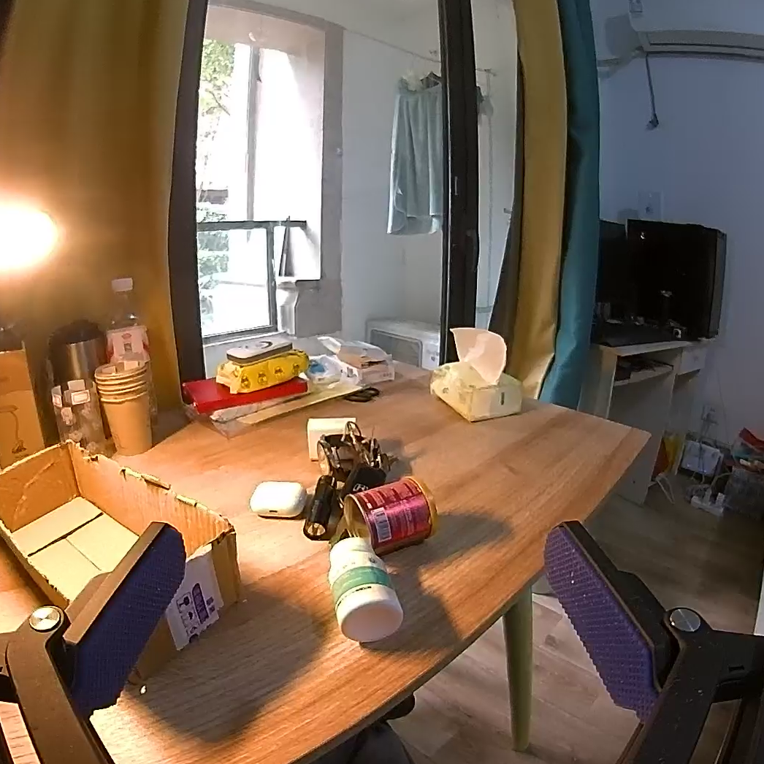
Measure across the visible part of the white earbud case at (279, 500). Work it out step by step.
True size ~ 5.6 cm
Edge pixels: (249, 500), (307, 500)
Size in pixels = 307 - 249 = 58 px
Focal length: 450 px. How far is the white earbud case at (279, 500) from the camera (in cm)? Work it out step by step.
Depth = focal length * true size / size in pixels = 450 * 5.6 / 58 = 43.4 cm
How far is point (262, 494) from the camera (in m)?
0.418
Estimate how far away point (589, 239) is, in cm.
104.5
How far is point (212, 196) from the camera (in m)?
2.435
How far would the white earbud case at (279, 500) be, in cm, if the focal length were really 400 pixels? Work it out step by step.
Depth = focal length * true size / size in pixels = 400 * 5.6 / 58 = 38.6 cm
